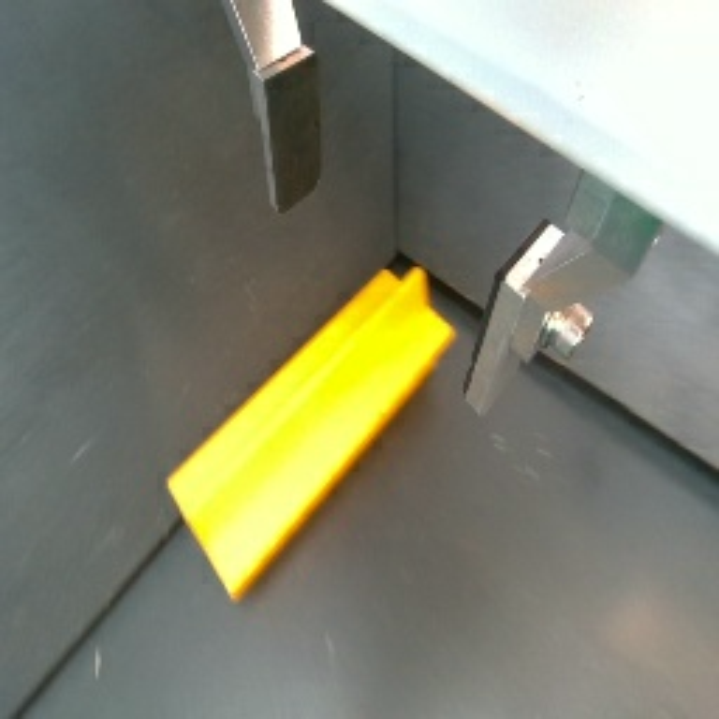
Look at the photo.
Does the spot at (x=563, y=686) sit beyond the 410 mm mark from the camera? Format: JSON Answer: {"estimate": false}
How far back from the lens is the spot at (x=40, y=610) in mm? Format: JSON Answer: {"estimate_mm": 192}
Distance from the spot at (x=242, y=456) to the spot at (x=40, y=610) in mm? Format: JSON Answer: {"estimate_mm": 102}
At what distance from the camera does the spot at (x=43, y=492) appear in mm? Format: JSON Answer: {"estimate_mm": 193}
